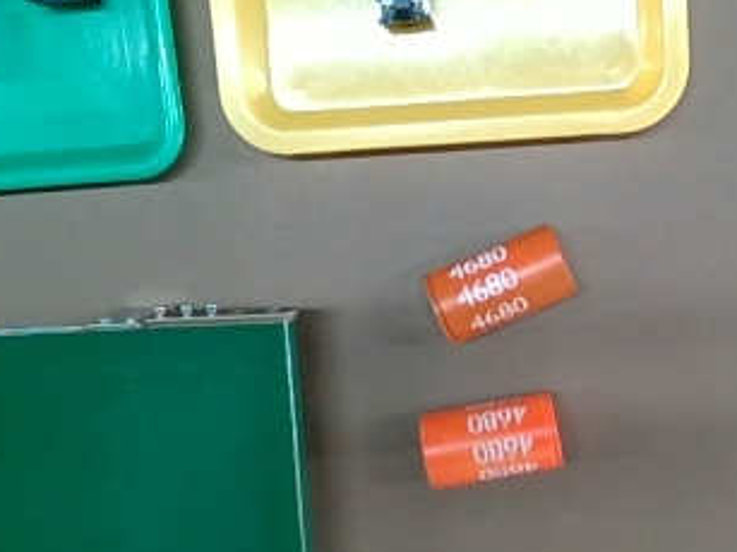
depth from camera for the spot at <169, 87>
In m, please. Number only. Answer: 0.554
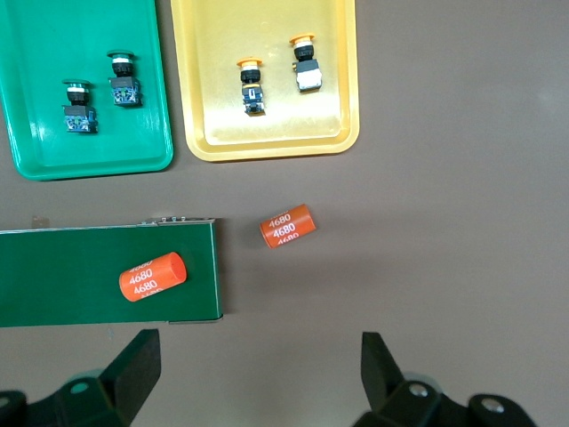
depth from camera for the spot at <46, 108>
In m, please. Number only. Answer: 0.547
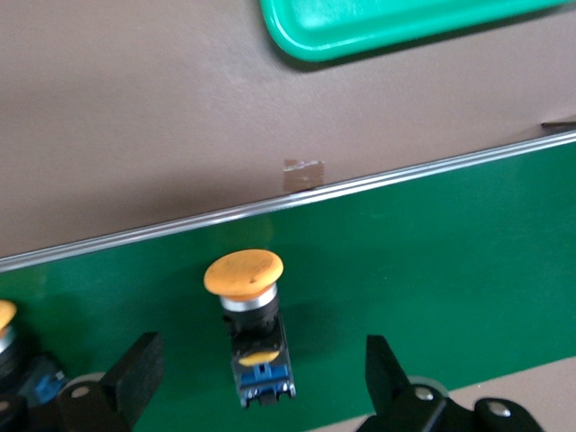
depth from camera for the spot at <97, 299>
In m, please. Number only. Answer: 0.184
